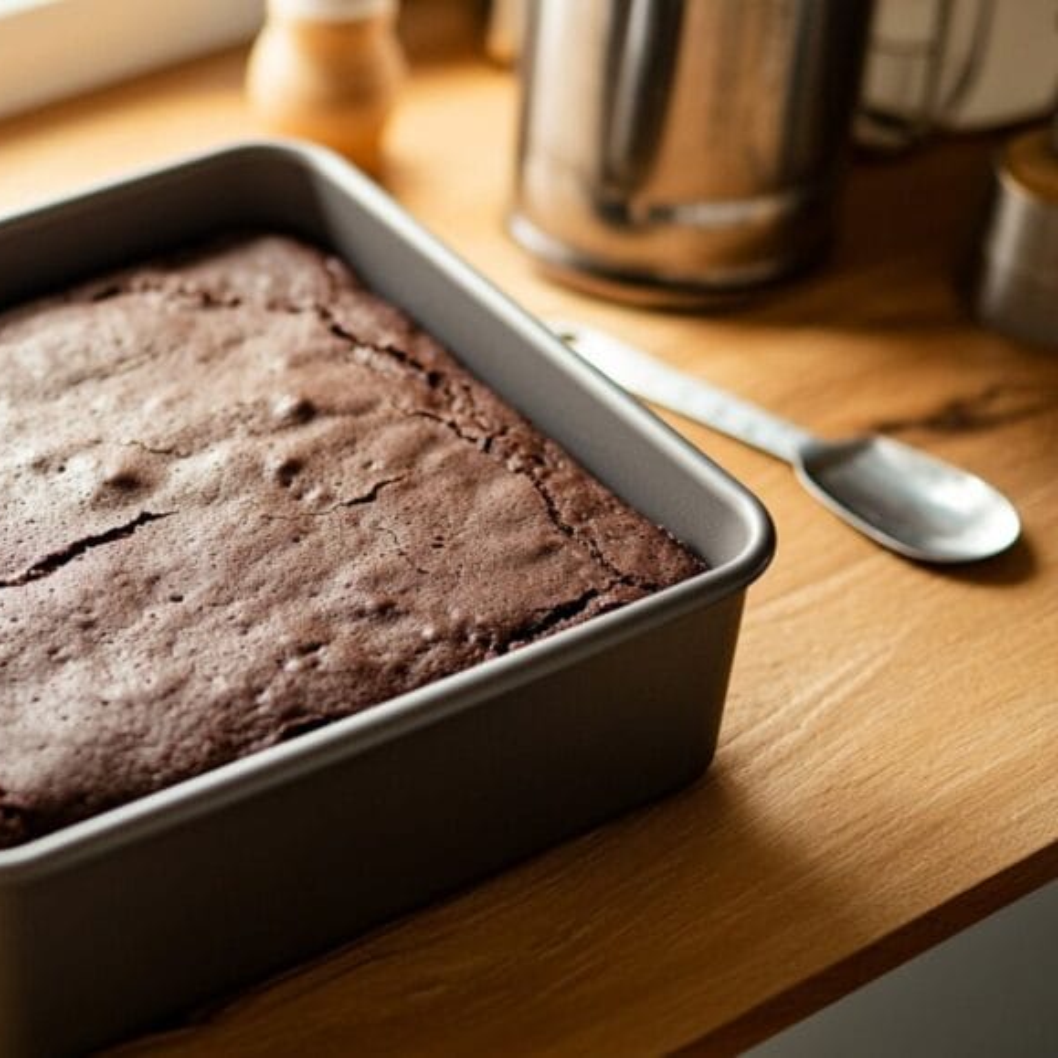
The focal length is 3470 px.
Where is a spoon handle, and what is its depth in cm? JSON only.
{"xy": [684, 391], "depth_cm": 92.4}
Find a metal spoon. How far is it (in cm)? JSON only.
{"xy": [832, 468], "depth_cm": 90.4}
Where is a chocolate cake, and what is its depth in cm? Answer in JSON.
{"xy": [137, 536], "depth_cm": 81.0}
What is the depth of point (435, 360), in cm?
86.6
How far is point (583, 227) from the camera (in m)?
0.960
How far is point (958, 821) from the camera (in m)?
0.808
